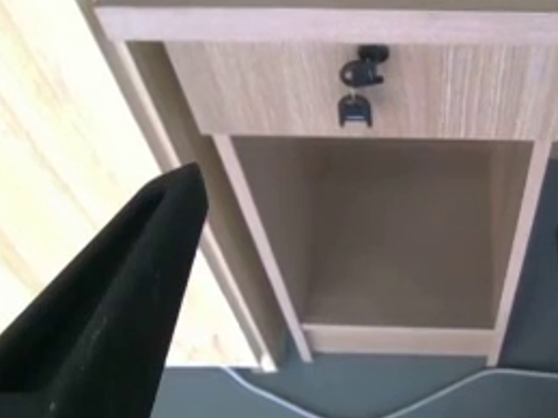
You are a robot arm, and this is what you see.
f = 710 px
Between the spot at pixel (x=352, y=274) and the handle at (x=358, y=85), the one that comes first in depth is the handle at (x=358, y=85).
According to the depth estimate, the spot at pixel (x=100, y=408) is 95 mm from the camera.
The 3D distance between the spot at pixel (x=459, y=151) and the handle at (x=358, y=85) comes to 627 mm.
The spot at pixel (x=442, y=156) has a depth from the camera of 1070 mm.
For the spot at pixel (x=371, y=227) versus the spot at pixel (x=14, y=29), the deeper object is the spot at pixel (x=371, y=227).
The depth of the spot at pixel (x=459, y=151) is 1067 mm.
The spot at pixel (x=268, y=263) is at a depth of 797 mm.
